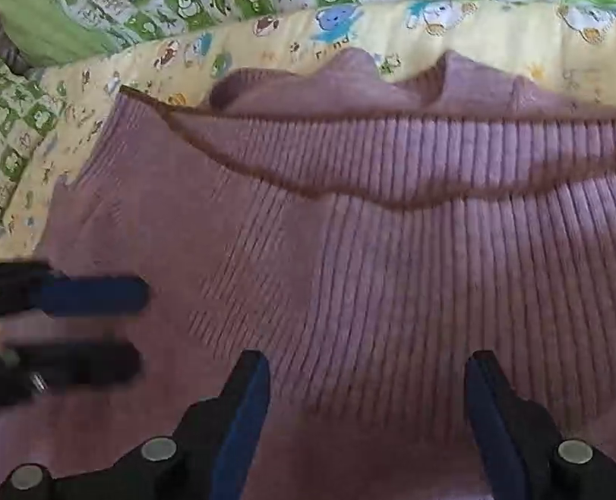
Depth of the spot at pixel (x=356, y=5) from the viewer?
Options: 252 mm | 163 mm
252 mm
the depth at the spot at pixel (x=420, y=83)?
Options: 199 mm | 103 mm
199 mm
How far is the spot at pixel (x=160, y=488) from me, looking through this camera?
Options: 348 mm | 71 mm | 205 mm | 121 mm
71 mm
From the camera, how far is the spot at pixel (x=239, y=45)?
Options: 188 mm | 525 mm | 314 mm | 876 mm
314 mm
Where along the depth axis is the spot at pixel (x=246, y=14), counting from the camera?
Options: 1041 mm | 191 mm | 336 mm | 591 mm
336 mm
